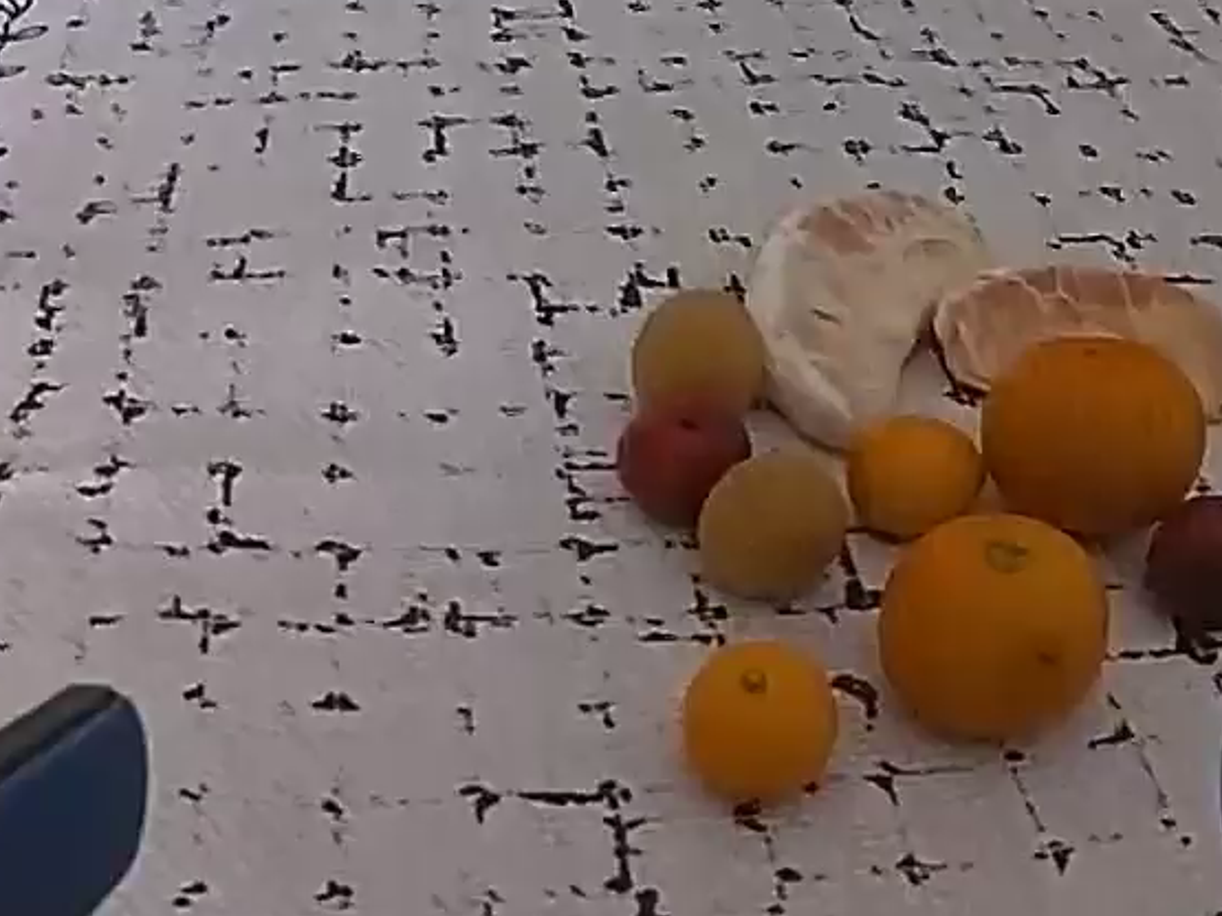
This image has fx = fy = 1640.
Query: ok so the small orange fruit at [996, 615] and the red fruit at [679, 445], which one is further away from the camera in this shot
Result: the red fruit
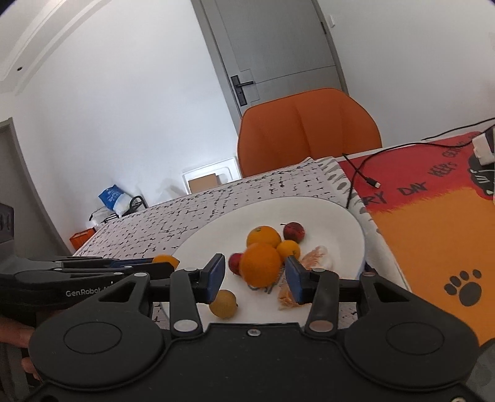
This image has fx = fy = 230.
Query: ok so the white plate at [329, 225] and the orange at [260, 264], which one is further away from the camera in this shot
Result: the white plate
